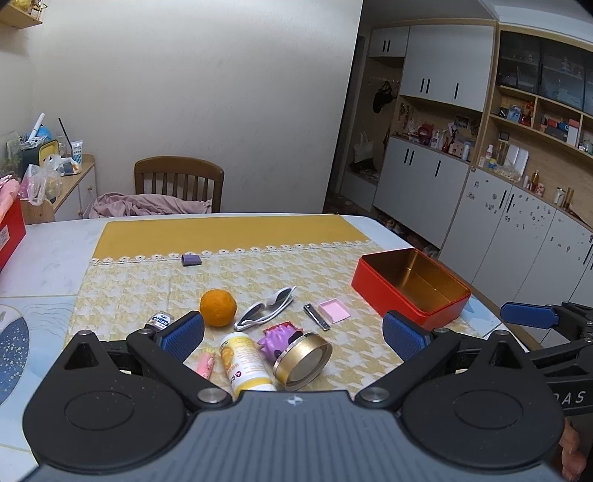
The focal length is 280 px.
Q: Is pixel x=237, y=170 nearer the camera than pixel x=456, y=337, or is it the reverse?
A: Pixel x=456, y=337.
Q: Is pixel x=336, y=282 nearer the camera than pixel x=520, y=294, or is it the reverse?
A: Pixel x=336, y=282.
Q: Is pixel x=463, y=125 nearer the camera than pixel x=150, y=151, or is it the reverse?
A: Pixel x=150, y=151.
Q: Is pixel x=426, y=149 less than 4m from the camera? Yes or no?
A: Yes.
